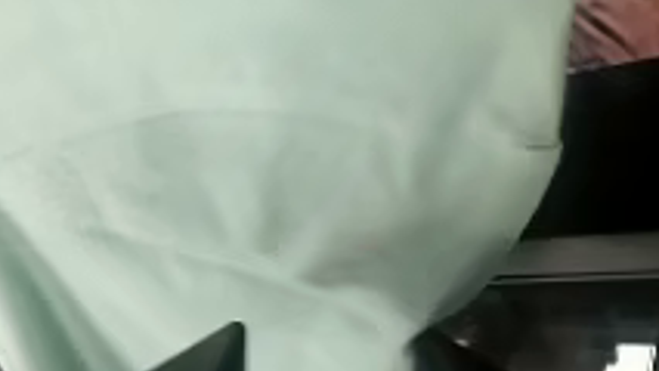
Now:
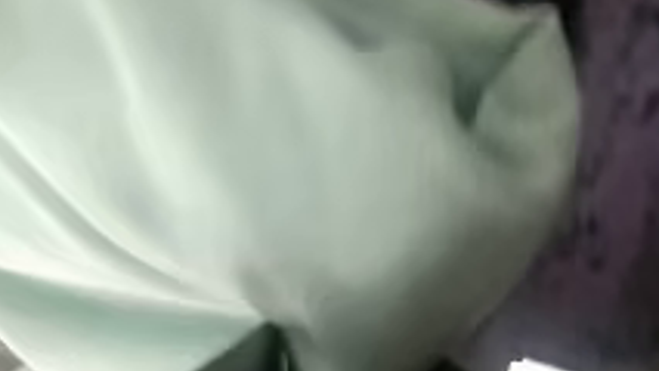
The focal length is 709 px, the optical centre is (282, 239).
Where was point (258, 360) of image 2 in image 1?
on the gripper
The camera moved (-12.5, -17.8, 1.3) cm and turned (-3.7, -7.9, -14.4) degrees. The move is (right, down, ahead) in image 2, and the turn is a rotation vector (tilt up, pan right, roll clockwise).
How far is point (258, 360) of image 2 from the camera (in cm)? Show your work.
Same point in image 1: it moves with the camera, so can't triangulate
Depth by eye ≈ 14.0 cm
